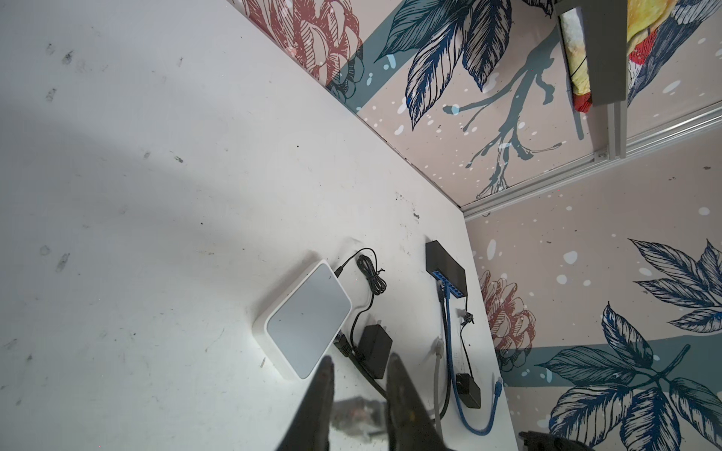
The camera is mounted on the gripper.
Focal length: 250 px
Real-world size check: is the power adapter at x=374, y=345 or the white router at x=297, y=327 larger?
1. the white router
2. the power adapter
1. the white router
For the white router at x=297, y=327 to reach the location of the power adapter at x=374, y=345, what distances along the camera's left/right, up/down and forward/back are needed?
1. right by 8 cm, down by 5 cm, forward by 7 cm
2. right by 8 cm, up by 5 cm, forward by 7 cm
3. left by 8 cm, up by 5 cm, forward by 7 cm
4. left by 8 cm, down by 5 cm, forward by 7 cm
1. right by 8 cm, down by 5 cm, forward by 7 cm
